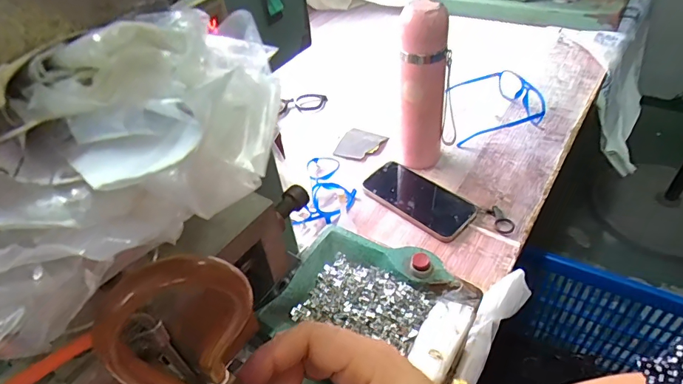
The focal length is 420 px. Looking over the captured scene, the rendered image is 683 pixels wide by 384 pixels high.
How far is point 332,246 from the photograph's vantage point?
1.570 ft

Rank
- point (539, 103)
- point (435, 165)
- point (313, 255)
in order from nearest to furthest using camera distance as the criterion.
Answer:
point (313, 255)
point (435, 165)
point (539, 103)

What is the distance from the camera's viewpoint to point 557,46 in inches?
36.51

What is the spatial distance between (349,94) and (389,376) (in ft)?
1.91

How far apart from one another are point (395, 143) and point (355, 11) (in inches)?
22.55

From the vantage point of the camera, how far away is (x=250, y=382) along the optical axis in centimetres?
21.6

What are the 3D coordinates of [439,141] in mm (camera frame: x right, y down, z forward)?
(152, -78, 647)

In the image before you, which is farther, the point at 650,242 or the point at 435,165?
the point at 650,242

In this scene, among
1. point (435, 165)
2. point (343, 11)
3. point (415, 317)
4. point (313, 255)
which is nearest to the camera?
point (415, 317)

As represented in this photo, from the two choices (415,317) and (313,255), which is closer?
(415,317)

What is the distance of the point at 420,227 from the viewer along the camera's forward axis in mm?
566

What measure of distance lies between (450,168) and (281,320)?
1.194ft

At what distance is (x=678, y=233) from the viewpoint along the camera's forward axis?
136.8 centimetres

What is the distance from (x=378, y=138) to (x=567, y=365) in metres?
0.71

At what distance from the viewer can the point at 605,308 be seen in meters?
0.92

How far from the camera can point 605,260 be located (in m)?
1.39

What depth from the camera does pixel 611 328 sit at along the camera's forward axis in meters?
0.95

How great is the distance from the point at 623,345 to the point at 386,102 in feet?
2.68

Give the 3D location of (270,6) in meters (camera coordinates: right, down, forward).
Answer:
(-0.042, -0.109, 0.245)

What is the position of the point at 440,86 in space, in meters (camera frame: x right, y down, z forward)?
(0.137, -0.146, 0.578)

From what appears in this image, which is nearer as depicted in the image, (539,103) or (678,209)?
(539,103)

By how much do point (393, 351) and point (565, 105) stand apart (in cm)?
67.5

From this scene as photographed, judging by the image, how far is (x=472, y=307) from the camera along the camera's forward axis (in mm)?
404
